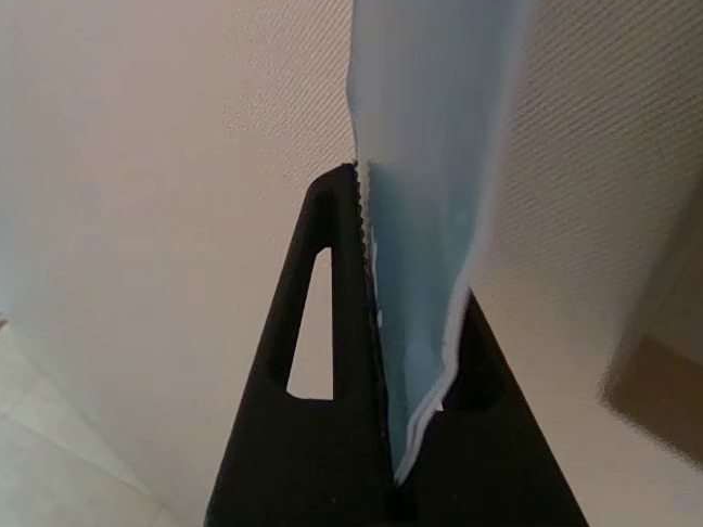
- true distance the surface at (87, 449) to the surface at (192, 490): 36.6 cm.
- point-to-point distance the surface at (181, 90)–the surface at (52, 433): 97.2 cm.
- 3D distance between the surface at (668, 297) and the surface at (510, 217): 4.1 cm.
